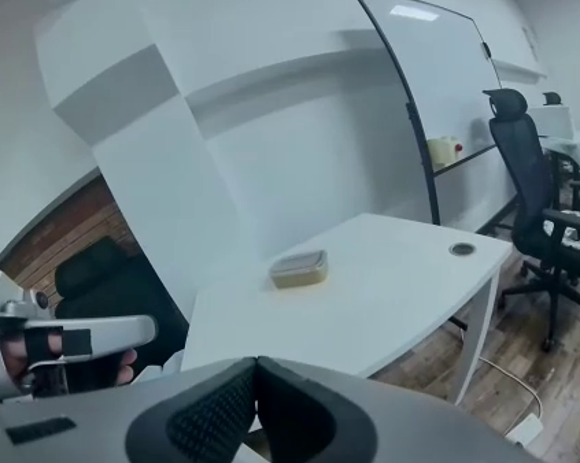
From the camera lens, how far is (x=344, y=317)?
1.259 feet

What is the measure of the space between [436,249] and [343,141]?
2.474 ft

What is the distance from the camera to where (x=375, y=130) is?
3.536 ft

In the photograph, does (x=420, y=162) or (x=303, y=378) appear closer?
(x=303, y=378)

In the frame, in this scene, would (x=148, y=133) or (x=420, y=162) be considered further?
(x=420, y=162)

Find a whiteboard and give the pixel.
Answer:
[423, 76]

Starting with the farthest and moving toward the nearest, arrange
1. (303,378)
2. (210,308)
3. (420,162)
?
1. (420,162)
2. (210,308)
3. (303,378)

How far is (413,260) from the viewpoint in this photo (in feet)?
1.55

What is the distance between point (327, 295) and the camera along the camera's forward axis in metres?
0.47

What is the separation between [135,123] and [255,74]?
520 mm

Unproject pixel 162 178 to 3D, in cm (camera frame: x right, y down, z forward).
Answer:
(-45.5, -20.4, 66.2)

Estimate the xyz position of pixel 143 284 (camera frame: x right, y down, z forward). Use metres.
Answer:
(-0.627, 0.217, 0.732)

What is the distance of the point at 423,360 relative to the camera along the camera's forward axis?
0.86 metres

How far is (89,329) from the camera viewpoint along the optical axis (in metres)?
0.10

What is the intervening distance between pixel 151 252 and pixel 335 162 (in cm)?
94.1

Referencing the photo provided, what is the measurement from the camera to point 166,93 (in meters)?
0.60

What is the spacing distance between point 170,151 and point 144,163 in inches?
4.26

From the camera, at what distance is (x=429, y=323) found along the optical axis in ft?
0.98
